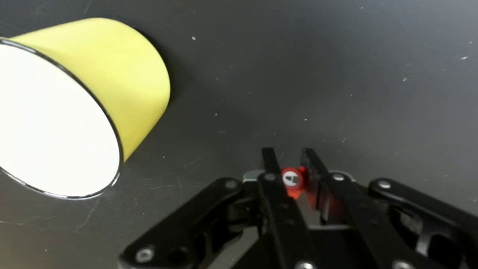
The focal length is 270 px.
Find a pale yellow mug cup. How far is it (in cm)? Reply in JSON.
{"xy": [85, 79], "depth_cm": 12.7}
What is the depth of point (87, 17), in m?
0.20
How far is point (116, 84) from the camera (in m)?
0.15
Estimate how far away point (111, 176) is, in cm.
15.5
